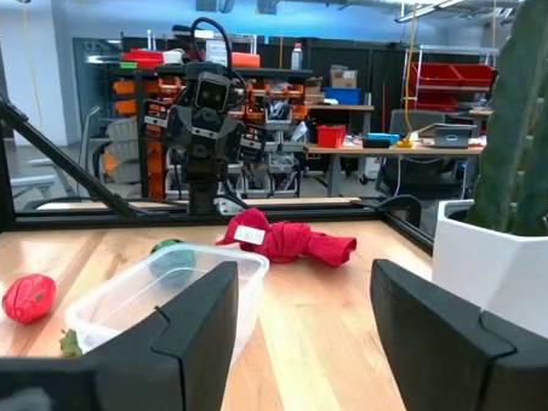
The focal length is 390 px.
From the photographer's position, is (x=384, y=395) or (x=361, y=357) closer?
(x=384, y=395)

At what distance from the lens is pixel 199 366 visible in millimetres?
67

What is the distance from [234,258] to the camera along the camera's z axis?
412 mm

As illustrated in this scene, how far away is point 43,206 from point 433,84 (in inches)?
205.69

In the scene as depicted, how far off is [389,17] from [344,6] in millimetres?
635

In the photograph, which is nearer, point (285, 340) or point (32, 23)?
point (285, 340)

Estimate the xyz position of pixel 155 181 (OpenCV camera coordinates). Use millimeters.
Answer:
(-816, -167, 2683)

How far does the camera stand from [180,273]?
425 mm

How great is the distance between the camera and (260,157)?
0.62 m

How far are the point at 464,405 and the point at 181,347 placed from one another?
1.85 inches

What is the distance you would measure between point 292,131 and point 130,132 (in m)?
1.14

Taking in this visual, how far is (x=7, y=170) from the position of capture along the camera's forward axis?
674 mm

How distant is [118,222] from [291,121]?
1.75 meters

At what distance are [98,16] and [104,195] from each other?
4927mm

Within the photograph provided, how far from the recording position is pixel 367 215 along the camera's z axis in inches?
31.96

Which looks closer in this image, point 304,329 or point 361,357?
point 361,357

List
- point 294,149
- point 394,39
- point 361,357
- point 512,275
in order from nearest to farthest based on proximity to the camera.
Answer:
point 512,275
point 361,357
point 294,149
point 394,39

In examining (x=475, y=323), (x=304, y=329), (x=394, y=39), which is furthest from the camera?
(x=394, y=39)

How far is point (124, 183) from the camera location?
9.196 feet

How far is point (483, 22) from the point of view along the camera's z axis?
538.7 cm

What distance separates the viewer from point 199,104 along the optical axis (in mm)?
599

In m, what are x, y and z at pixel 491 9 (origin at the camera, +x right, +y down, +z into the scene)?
(2.951, -2.668, 5.362)

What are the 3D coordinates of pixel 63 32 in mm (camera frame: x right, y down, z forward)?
(-2531, -2084, 4636)
